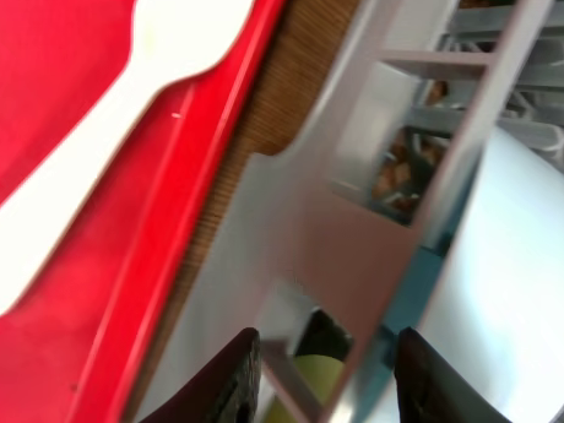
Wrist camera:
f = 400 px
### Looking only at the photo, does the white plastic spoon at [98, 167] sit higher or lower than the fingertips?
higher

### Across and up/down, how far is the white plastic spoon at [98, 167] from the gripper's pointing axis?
left: 8.1 cm, then up: 2.4 cm

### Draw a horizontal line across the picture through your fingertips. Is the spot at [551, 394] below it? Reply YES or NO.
YES

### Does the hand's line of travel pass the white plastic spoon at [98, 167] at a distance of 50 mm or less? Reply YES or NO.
NO

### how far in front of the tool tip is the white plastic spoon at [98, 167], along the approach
6.0 cm

